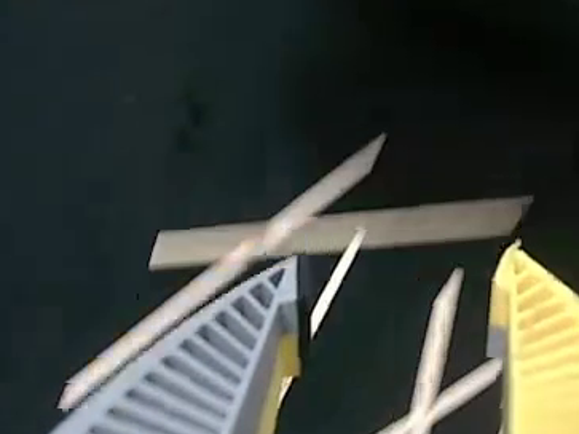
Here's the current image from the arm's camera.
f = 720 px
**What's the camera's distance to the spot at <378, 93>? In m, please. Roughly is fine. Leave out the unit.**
0.40

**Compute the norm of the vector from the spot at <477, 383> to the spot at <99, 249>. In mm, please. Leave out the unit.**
182

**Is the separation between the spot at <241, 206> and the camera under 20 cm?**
No.

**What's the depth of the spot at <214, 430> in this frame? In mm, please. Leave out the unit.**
90

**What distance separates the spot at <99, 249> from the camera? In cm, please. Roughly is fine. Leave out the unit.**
34

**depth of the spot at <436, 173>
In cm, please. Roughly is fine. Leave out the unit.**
38

